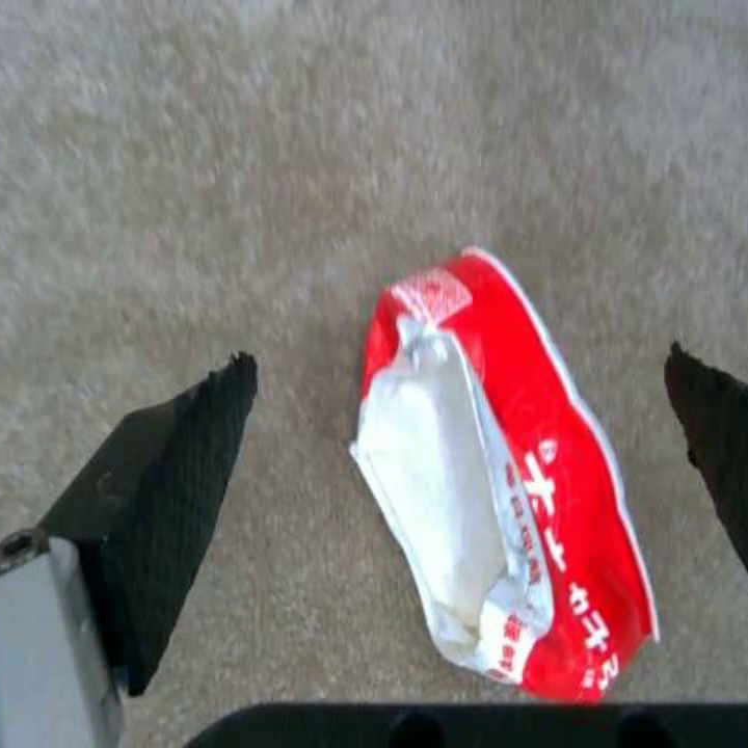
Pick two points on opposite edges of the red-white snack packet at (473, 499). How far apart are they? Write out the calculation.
Real size ≈ 10.4 cm
Edges: (394, 534), (608, 441)
Apparent size = √((608 - 394)² + (534 - 441)²) = 233 px
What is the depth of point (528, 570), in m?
0.179
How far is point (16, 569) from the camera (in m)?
0.064
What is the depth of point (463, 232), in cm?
26.2
